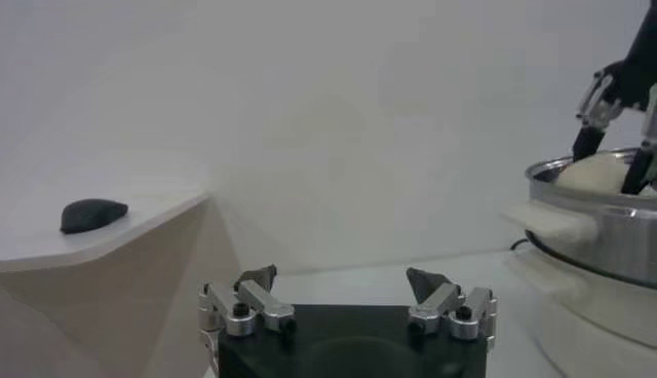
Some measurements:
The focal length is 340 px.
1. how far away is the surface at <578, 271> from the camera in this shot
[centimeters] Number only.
31.8
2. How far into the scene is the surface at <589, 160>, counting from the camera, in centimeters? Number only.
35.2
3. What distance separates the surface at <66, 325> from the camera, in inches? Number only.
32.7
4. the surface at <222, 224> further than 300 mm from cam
yes
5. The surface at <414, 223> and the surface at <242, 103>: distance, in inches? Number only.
16.6
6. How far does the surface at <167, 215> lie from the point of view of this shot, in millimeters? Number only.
574
